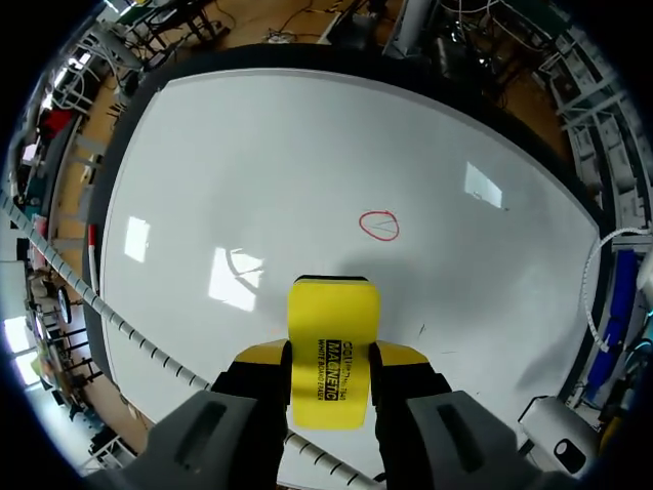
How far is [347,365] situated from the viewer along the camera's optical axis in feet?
0.32

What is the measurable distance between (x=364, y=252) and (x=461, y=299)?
0.357ft

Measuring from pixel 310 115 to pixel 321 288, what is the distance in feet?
0.57

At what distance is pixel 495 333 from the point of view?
17.0 cm

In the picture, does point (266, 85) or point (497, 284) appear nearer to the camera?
point (497, 284)

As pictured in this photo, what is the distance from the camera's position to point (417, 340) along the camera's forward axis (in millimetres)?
176

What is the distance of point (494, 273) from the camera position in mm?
172

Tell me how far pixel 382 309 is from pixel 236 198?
16.8 centimetres

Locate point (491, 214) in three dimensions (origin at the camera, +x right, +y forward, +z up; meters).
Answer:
(0.170, 0.174, 0.033)

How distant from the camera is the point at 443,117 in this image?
0.590 ft

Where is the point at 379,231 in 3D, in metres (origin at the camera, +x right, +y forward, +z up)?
(0.045, 0.181, 0.012)

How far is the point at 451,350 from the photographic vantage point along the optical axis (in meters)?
0.17

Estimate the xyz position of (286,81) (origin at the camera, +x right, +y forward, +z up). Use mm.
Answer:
(-46, 191, 185)

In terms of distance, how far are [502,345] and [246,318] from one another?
0.936 ft

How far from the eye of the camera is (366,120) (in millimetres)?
184

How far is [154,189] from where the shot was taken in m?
0.20

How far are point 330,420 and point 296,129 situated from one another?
237 mm

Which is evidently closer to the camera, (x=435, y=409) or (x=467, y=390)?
(x=435, y=409)

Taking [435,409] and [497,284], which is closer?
[435,409]

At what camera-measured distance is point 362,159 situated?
0.18 m

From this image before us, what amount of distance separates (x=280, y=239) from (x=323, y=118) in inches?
4.91
